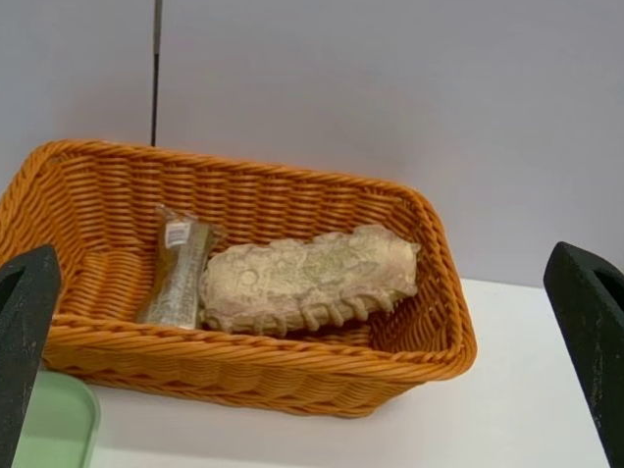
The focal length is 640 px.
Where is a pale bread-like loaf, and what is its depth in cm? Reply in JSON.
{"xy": [290, 286], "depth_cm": 42.7}
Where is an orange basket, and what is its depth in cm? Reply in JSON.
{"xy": [89, 187], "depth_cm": 47.9}
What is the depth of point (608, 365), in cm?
10.4
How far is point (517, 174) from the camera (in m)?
0.487
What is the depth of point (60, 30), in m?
0.425
